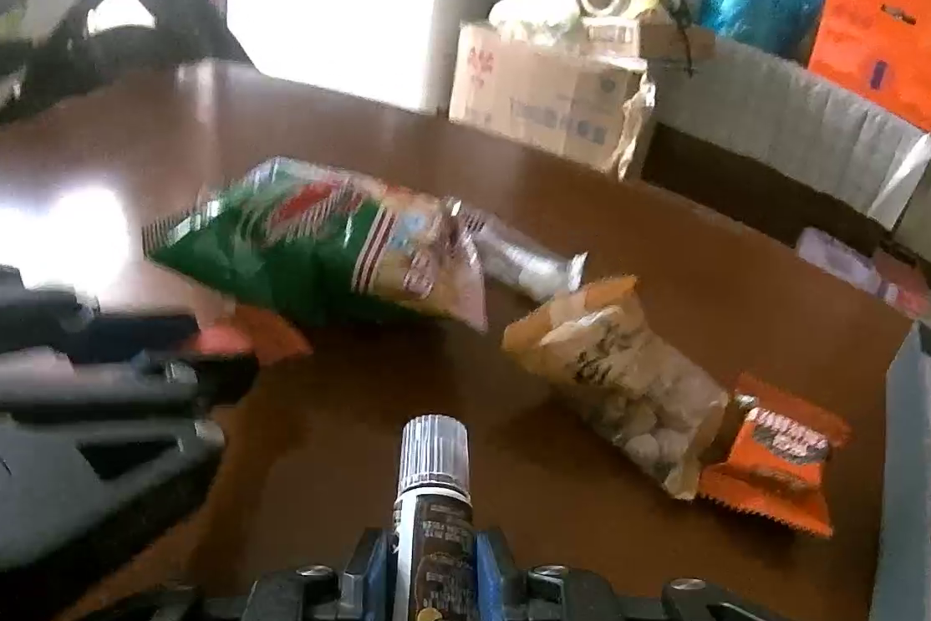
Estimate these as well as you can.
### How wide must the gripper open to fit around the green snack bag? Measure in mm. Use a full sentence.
The width across the green snack bag works out to 65 mm.

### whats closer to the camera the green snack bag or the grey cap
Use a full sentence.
The green snack bag and the grey cap differ in depth, and the closer of them is the grey cap.

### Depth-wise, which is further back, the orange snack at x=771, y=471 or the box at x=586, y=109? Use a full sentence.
Comparing how far the orange snack at x=771, y=471 and the box at x=586, y=109 are from the camera, the farther is the box.

